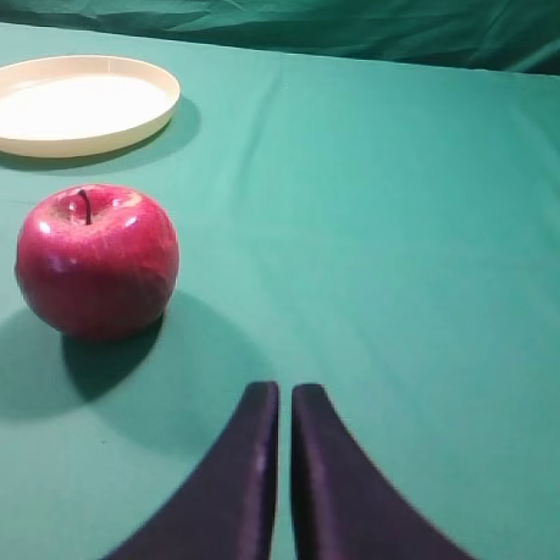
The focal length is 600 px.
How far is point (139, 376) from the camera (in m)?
0.30
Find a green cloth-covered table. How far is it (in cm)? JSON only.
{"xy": [441, 255], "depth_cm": 38.5}
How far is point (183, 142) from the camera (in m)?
0.50
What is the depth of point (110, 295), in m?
0.28
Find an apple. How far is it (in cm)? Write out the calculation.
Position in the image: (96, 261)
Edges: (17, 256), (179, 268)
Span in the image = sqrt((179 - 17)^2 + (268 - 256)^2) = 162 px
True span: about 7.6 cm
Depth = focal length * true span / span in the image = 600 * 7.6 / 162 = 28.1 cm
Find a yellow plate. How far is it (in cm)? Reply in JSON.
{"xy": [68, 105], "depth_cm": 54.0}
